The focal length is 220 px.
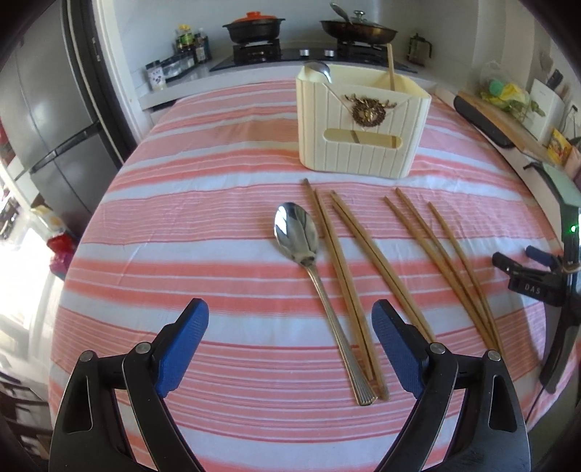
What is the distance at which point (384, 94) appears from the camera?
185 mm

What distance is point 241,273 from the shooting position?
210 mm

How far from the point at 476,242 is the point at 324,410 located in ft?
0.858

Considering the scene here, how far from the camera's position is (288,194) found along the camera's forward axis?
0.879ft

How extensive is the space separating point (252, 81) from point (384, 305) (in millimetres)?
695

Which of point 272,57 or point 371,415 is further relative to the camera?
point 272,57

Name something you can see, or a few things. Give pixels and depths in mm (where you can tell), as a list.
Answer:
- steel spoon [309, 261]: 211 mm
- cream utensil holder [363, 123]: 219 mm
- refrigerator [47, 120]
- striped tablecloth [203, 203]: 268 mm
- frying pan [358, 31]
- black pot [252, 28]

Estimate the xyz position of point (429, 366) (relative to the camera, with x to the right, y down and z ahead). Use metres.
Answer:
(0.052, 0.046, 0.061)

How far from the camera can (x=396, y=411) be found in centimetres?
12.6

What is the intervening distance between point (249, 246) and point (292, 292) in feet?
0.218

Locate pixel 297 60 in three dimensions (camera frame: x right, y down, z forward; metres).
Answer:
(0.030, -0.600, 0.569)

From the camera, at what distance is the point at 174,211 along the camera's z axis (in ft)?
0.867

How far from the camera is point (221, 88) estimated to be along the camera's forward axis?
21.90 inches

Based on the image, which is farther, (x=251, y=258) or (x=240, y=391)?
(x=251, y=258)

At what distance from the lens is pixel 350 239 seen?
0.741 ft

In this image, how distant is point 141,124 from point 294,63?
55.1 cm

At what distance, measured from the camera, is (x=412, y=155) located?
246mm

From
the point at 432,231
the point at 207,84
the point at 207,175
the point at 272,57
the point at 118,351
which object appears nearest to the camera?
the point at 118,351
